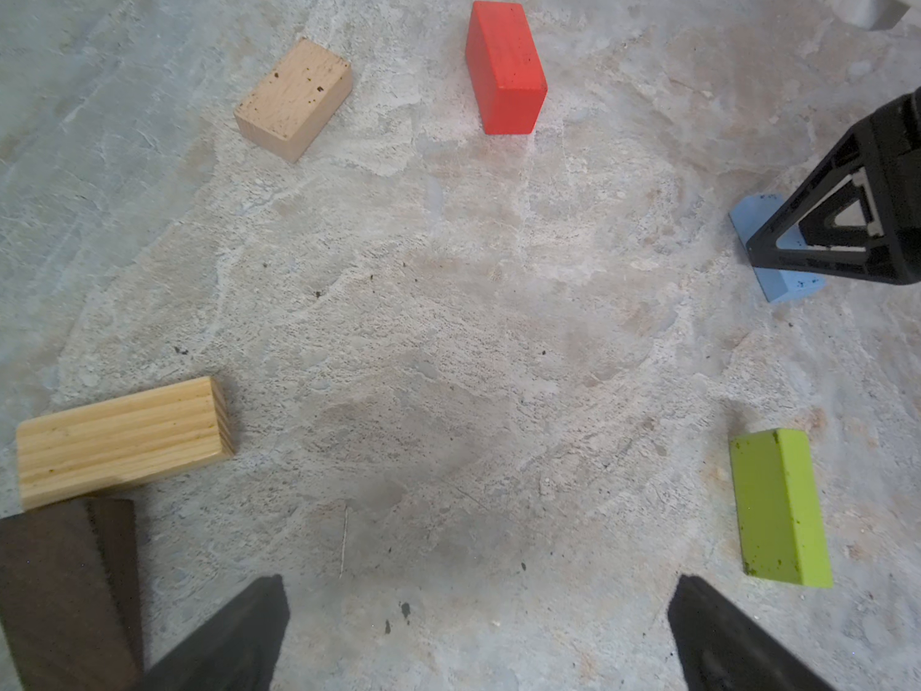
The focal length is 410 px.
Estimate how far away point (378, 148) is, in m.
0.223
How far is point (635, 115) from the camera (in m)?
0.272
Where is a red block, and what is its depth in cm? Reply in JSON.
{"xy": [509, 82], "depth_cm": 21.7}
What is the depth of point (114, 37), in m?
0.211
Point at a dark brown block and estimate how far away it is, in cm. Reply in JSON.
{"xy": [58, 556], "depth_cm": 12.8}
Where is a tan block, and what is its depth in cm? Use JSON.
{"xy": [283, 112], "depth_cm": 20.1}
